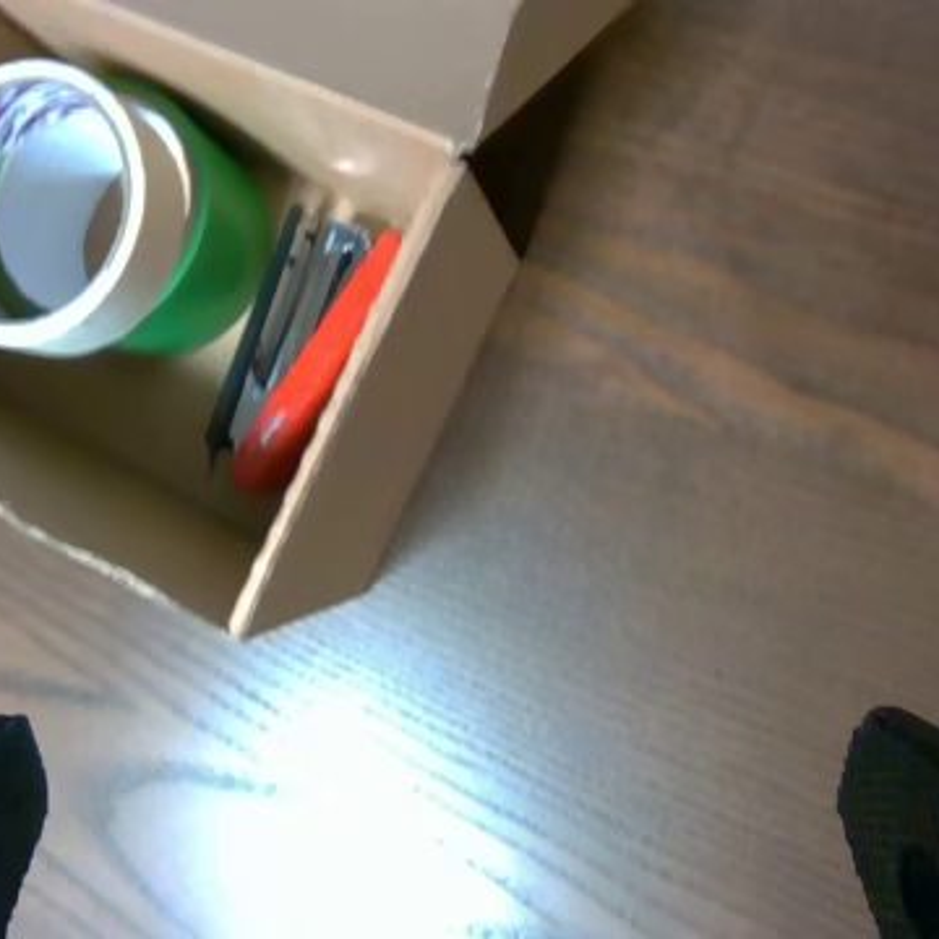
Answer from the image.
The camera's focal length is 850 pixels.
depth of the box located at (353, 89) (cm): 21
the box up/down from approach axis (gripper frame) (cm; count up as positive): +7
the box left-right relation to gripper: left
